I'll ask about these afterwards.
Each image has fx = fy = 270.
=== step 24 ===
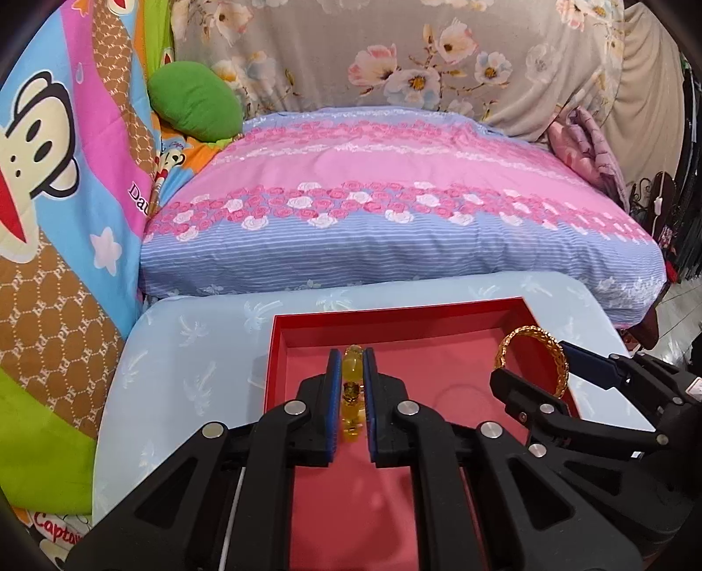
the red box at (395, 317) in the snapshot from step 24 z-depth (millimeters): 233
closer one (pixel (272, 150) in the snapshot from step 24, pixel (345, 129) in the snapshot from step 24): pixel (272, 150) in the snapshot from step 24
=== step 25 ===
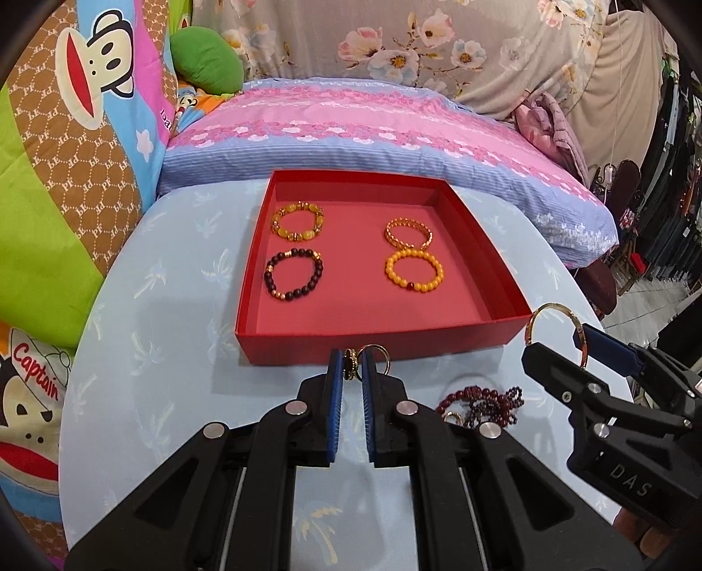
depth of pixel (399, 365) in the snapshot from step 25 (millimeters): 216
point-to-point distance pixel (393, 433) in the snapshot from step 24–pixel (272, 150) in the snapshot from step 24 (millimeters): 644
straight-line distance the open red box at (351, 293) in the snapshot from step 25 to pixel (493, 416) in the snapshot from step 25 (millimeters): 174
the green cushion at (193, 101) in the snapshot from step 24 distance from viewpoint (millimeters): 494
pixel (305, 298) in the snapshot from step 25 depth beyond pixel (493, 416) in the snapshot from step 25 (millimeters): 64
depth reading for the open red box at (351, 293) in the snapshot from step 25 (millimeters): 260
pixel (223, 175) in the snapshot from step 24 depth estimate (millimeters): 469
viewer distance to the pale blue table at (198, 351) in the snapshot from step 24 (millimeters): 247
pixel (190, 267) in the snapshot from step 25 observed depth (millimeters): 259
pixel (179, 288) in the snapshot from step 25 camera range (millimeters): 239
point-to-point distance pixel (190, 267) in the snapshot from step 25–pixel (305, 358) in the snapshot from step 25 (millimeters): 173
